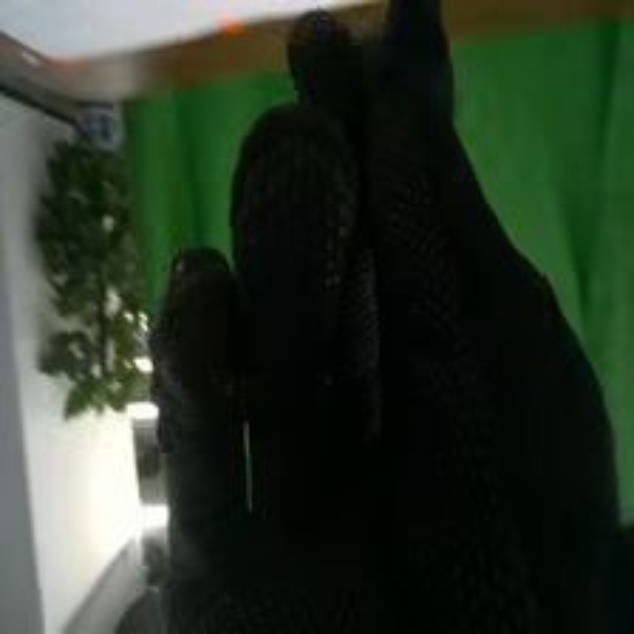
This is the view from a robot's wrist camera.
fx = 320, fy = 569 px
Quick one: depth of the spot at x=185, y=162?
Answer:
Roughly 1.23 metres.
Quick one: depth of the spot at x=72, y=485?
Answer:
Roughly 2.41 metres.
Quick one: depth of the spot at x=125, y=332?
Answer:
Roughly 2.67 metres.
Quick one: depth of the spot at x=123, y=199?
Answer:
Roughly 2.28 metres.
